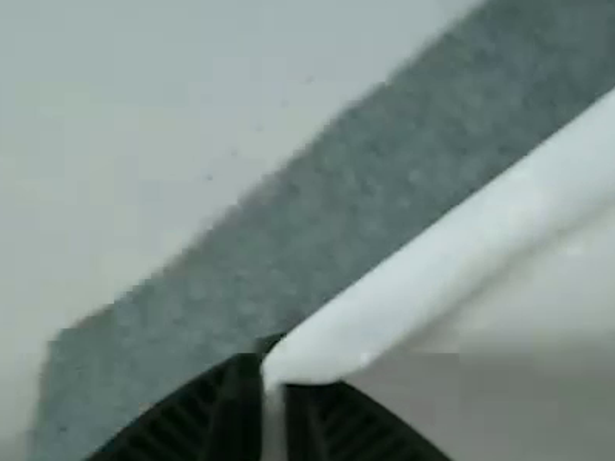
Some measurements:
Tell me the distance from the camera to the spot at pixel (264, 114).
0.447 metres

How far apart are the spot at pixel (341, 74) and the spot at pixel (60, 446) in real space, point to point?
0.298 metres

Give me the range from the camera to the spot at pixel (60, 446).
0.452 metres

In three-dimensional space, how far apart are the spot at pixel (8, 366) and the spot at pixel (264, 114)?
0.266 metres

